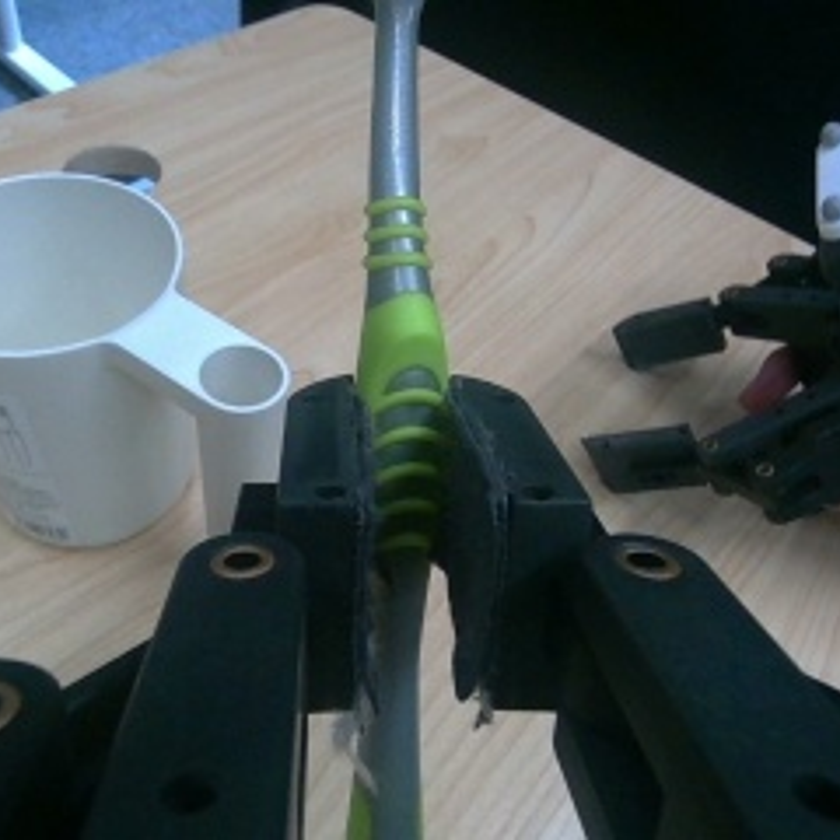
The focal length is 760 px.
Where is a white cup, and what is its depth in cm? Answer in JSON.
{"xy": [78, 358], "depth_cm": 18.4}
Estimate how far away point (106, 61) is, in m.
1.734
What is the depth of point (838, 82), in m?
1.006
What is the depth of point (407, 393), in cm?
10.4
